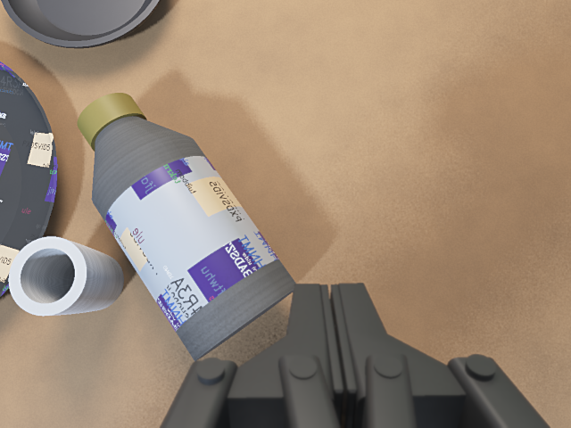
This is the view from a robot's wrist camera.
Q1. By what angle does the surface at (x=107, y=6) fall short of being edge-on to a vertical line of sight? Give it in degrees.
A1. 90

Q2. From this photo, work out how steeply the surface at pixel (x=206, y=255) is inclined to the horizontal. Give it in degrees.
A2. 8

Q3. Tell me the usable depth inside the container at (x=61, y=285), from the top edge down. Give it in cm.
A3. 4.7

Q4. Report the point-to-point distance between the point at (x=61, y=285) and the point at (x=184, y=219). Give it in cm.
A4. 8.3

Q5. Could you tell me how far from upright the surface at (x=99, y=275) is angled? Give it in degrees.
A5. 1

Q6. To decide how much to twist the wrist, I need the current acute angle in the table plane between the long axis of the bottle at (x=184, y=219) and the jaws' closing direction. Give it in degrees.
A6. 55

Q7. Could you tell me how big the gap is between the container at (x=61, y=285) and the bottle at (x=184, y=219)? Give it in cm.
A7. 1.1

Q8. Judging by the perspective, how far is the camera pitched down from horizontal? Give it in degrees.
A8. 79

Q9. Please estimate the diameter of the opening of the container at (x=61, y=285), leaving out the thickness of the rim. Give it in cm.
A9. 2.3

